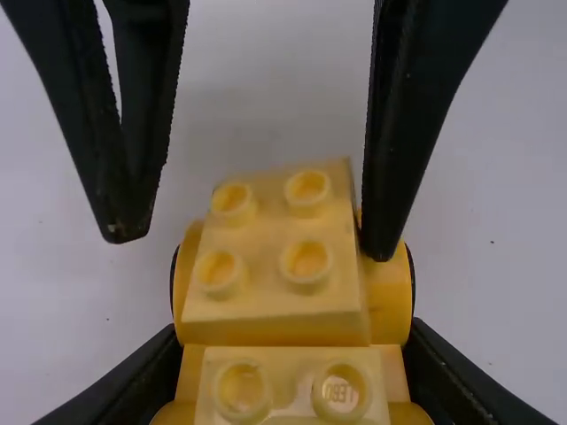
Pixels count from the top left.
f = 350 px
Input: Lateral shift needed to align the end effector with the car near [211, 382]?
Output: Left by 1.5 cm
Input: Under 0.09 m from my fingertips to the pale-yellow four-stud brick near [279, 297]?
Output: Yes
